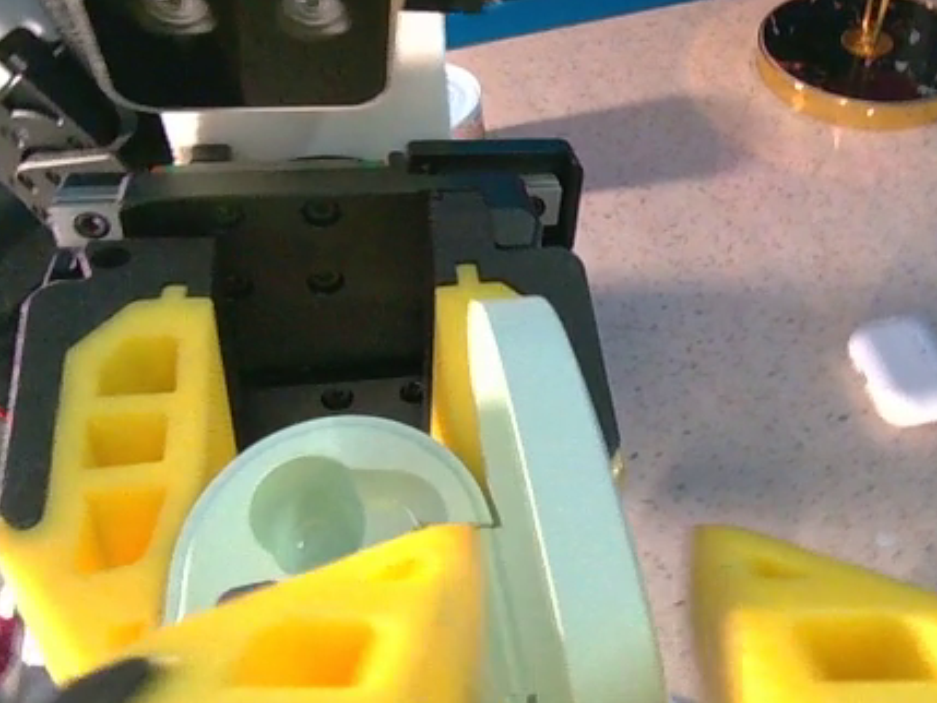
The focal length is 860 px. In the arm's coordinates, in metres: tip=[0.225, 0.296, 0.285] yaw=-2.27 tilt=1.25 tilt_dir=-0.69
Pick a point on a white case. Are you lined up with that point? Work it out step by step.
White case: at (914, 385)
Where the gripper would land if lowered vertically: (583, 568)
Error right in the picture ≈ 0.158 m
Error up in the picture ≈ 0.206 m
Picture right, in the arm's axes = (cos(yaw), sin(yaw)) = (cos(-2.27), sin(-2.27)) = (-0.644, -0.765)
Picture up, in the arm's axes = (-sin(yaw), cos(yaw)) = (0.765, -0.644)
Move = error right × picture right + error up × picture up = 0.158 × (-0.644, -0.765) + 0.206 × (0.765, -0.644) = (0.056, -0.254) m
Target = tip + move = (0.225, 0.296) + (0.056, -0.254) = (0.281, 0.042) m
Length of the move = √(0.056² + (-0.254)²) = 0.260 m
Lined up (within 0.02 m)? 0.260 ≥ 0.02, so no
